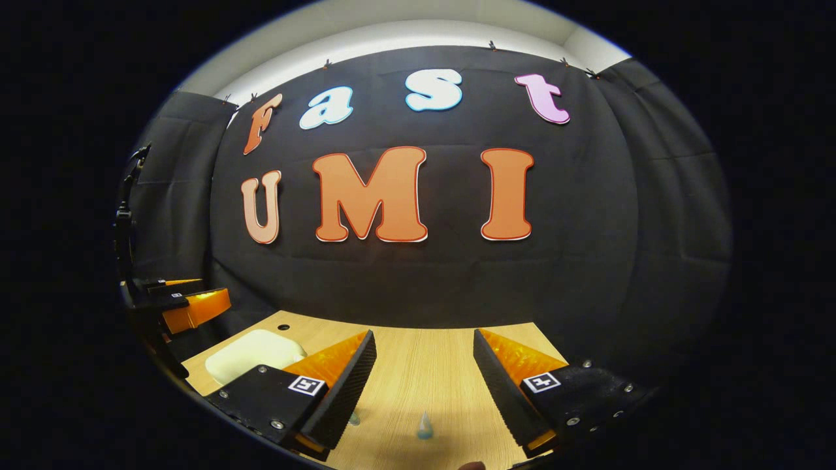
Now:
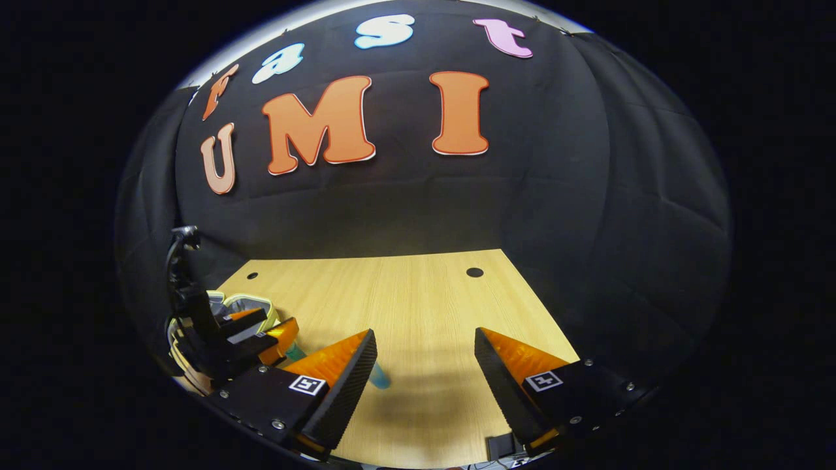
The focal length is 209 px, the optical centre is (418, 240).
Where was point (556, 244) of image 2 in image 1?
[585, 314]
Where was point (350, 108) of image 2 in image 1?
[405, 183]
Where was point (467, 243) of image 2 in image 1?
[503, 318]
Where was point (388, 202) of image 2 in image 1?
[434, 281]
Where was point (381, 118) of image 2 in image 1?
[433, 197]
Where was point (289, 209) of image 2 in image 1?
[332, 275]
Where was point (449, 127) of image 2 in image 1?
[497, 212]
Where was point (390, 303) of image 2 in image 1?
[431, 376]
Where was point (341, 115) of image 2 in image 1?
[395, 190]
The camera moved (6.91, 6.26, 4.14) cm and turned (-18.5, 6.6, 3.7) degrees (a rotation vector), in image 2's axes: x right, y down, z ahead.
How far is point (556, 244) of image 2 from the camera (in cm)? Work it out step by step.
In image 1: (585, 314)
Lens distortion: too large to triangulate
Estimated depth ≈ 72.8 cm
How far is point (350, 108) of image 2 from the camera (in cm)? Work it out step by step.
In image 1: (405, 183)
Lens distortion: too large to triangulate
Estimated depth ≈ 45.2 cm
